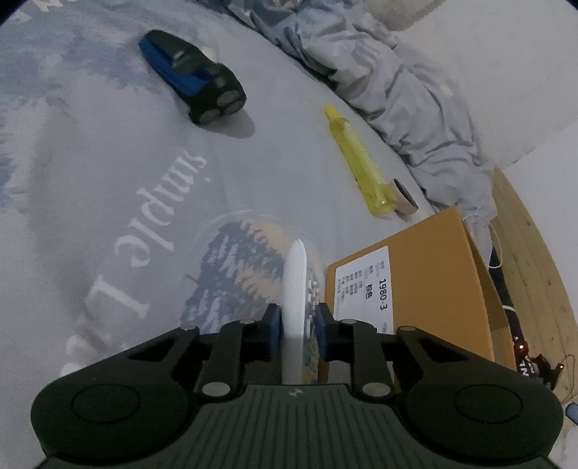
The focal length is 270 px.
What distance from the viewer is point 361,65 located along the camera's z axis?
519 millimetres

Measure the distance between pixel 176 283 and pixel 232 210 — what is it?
73 mm

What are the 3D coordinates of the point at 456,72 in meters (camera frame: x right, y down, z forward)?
(0.751, -0.834, 0.913)

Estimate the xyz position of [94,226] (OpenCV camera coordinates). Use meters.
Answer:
(-0.104, -0.011, 0.109)

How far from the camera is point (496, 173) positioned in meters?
1.256

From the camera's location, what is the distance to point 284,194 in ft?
0.792

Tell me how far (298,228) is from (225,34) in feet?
1.225

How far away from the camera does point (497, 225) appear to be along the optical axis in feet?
3.737

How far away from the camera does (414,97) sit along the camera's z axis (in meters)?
0.690

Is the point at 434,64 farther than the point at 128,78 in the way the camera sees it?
Yes

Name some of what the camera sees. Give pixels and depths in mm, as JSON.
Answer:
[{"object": "white remote", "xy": [296, 289], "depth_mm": 140}, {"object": "bed", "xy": [108, 180], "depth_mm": 124}]

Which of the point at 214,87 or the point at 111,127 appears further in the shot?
the point at 214,87

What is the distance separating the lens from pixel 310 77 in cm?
51.2

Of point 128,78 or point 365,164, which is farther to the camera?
point 365,164

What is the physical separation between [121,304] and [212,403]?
3.24 inches

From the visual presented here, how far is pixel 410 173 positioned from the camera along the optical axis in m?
0.798

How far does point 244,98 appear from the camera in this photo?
0.216m

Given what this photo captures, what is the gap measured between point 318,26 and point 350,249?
22.73 inches
